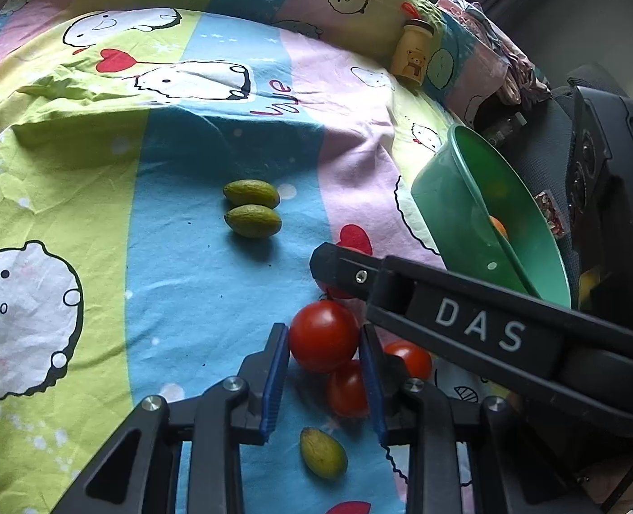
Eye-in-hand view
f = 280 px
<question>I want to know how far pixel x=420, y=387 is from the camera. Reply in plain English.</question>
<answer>Estimated at 7.3 cm.</answer>
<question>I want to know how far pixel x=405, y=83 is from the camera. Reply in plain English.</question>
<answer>Estimated at 42.6 cm.</answer>
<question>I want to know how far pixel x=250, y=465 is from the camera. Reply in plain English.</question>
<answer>Estimated at 9.3 cm.</answer>
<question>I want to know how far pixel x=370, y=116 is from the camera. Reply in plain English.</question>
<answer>Estimated at 24.8 cm.</answer>
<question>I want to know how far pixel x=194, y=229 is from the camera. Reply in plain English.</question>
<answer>Estimated at 13.6 cm.</answer>
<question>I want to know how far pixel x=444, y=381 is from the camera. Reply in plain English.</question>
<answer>Estimated at 13.7 cm.</answer>
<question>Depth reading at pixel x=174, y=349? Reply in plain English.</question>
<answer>Close to 10.5 cm.</answer>
